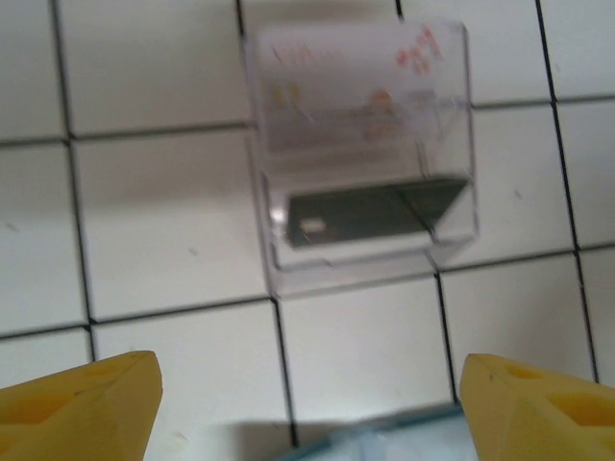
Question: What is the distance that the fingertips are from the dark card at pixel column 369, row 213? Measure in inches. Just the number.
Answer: 4.3

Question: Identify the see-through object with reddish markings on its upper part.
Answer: It looks like a clear plastic box or package with a dark flat piece inside.

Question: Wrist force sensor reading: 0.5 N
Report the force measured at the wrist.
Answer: 0.5 N

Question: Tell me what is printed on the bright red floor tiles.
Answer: The tiles are not bright red; they are white or pale with dark lines between them.

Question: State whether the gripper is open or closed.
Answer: The gripper is open, with its two fingers far apart.

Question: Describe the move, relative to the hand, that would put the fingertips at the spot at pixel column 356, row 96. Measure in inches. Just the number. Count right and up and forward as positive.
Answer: 0.9, 2.0, 4.7

